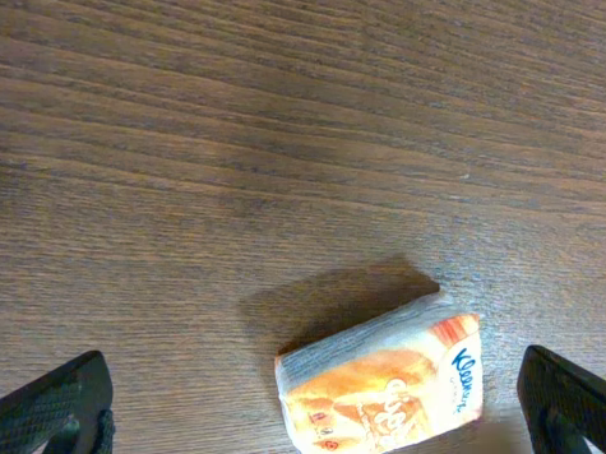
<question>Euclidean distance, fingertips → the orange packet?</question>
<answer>around 5.7 cm</answer>
